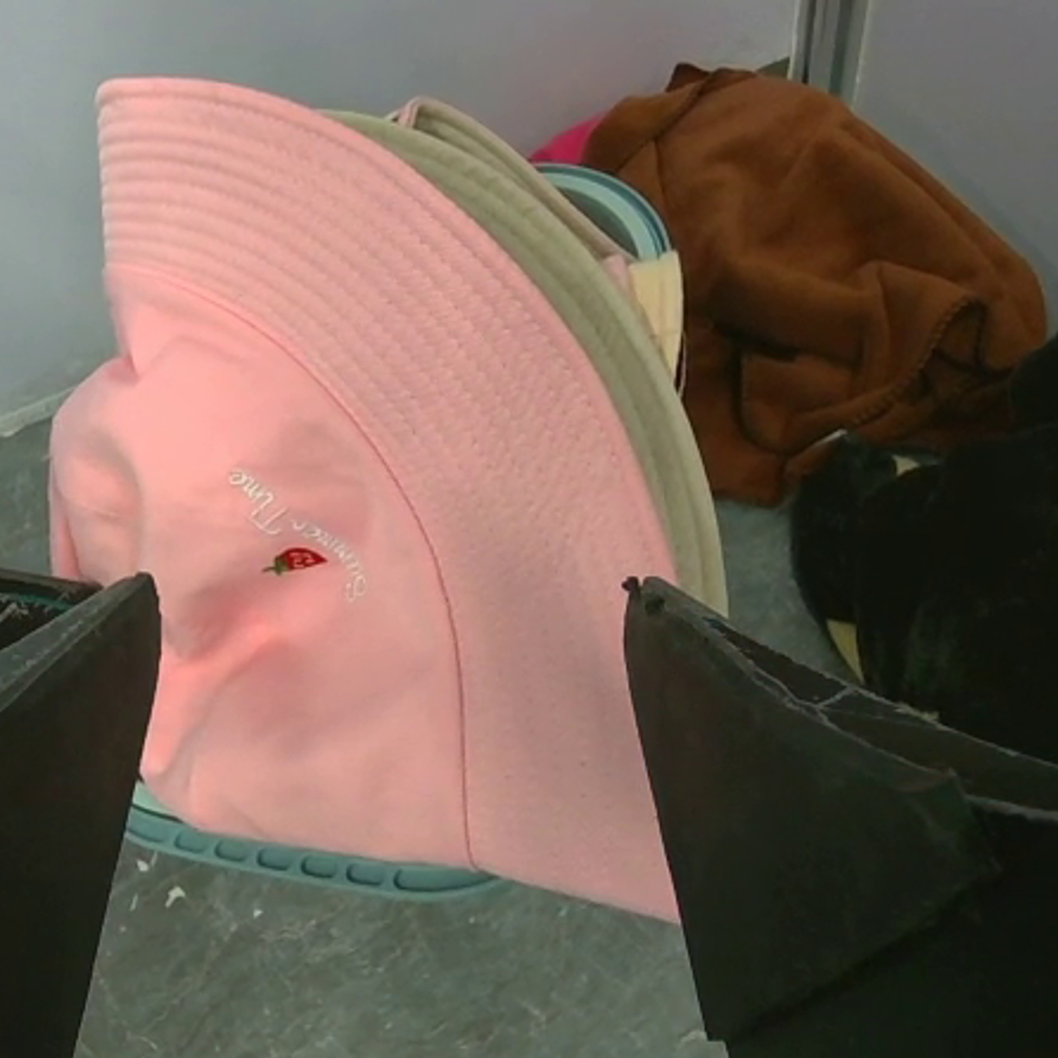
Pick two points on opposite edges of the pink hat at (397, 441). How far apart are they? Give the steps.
Physical size ≈ 25.1 cm
Edges: (349, 883), (434, 103)
Size in pixels = √((434 − 349)² + (883 − 103)²) = 785 px
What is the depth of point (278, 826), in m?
0.267
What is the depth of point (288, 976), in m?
0.430
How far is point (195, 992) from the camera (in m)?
0.437
